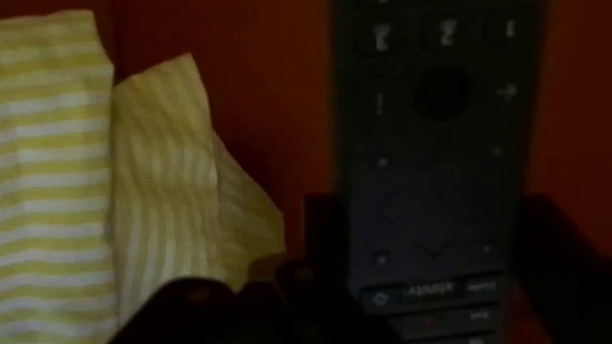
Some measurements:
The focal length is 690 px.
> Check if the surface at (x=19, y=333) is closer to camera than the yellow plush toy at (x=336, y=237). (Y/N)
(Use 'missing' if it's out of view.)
missing
